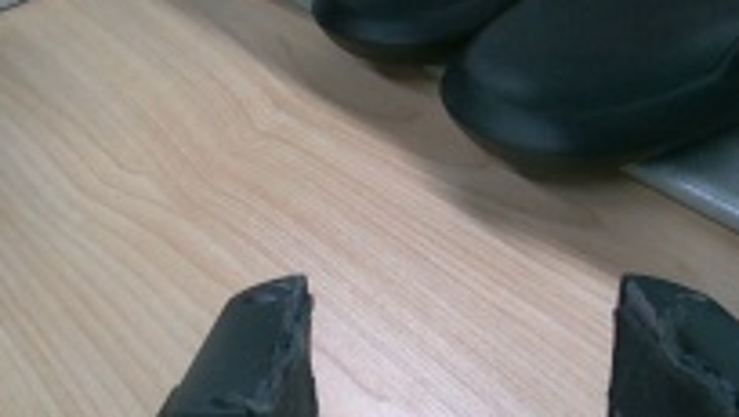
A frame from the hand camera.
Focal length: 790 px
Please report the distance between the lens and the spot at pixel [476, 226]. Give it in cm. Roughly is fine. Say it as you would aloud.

twenty-seven centimetres

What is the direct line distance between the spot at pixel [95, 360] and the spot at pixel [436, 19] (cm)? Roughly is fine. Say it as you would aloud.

seventeen centimetres

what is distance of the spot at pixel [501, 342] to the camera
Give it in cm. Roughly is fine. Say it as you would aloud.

twenty-three centimetres

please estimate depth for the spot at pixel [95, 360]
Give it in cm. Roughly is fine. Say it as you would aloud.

twenty-six centimetres

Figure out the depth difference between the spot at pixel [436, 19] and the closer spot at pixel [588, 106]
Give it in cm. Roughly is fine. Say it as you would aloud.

six centimetres

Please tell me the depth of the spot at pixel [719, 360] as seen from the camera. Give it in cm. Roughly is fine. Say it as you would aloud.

eight centimetres

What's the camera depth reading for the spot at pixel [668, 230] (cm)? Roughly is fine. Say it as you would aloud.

twenty-five centimetres

